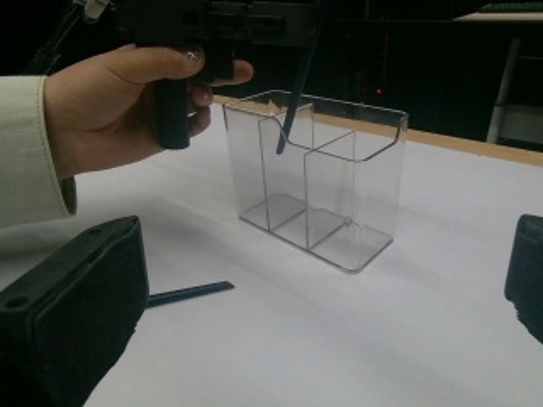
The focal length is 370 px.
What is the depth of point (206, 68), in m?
0.261
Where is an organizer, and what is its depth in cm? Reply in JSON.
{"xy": [318, 173], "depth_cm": 23.9}
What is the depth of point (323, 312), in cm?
22.9
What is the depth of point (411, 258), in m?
0.270
